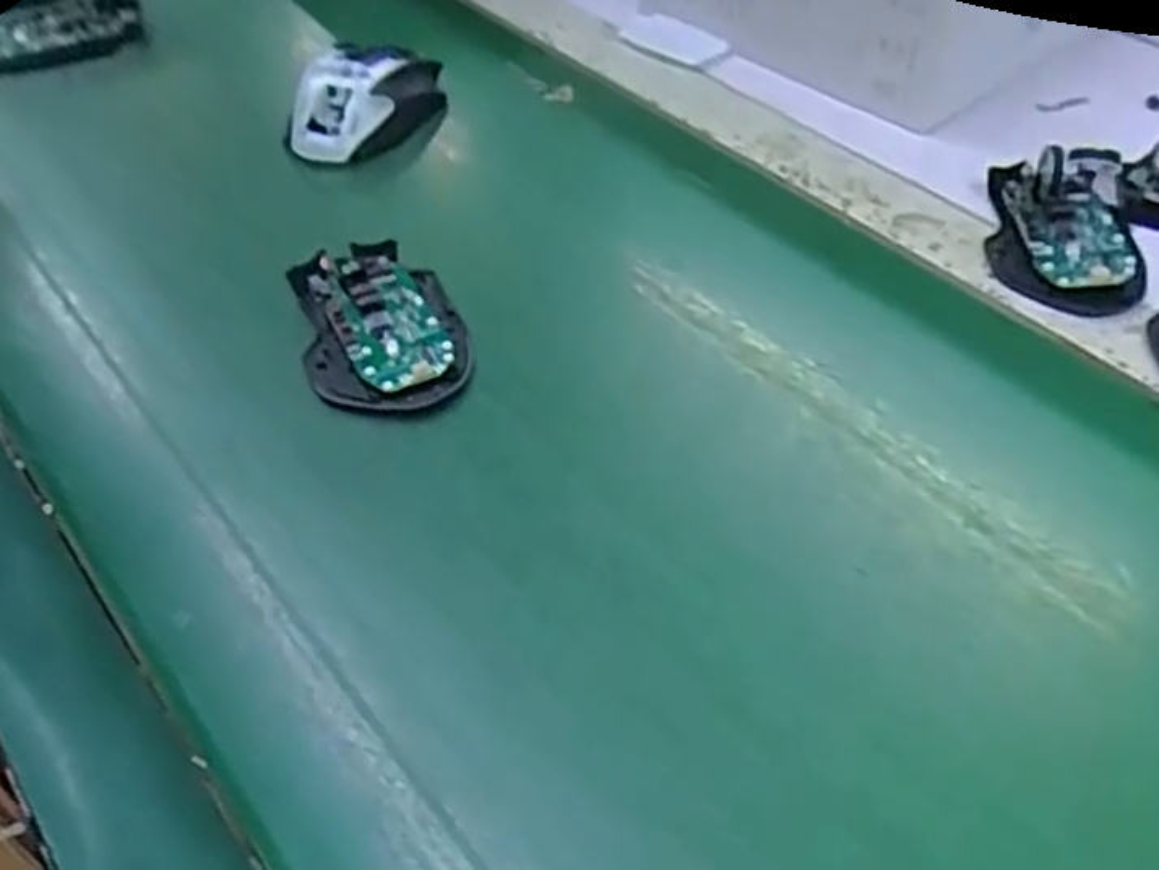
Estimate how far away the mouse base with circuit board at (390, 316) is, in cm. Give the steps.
Endpoints: (302, 359), (472, 359)
Actual size: about 8.1 cm
Size in the image = 472 - 302 = 170 px
Focal length: about 1080 px
Distance = focal length * actual size / size in the image = 1080 * 8.1 / 170 = 51.5 cm
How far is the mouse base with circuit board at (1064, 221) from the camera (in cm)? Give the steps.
Endpoints: (1060, 146), (1061, 311)
Actual size: about 8.5 cm
Size in the image = sqrt((1061 - 1060)^2 + (311 - 146)^2) = 165 px
Distance = focal length * actual size / size in the image = 1080 * 8.5 / 165 = 55.6 cm
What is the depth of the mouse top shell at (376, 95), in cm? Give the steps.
Endpoints: (293, 103), (446, 103)
Actual size: about 9.2 cm
Size in the image = 446 - 293 = 153 px
Distance = focal length * actual size / size in the image = 1080 * 9.2 / 153 = 64.9 cm
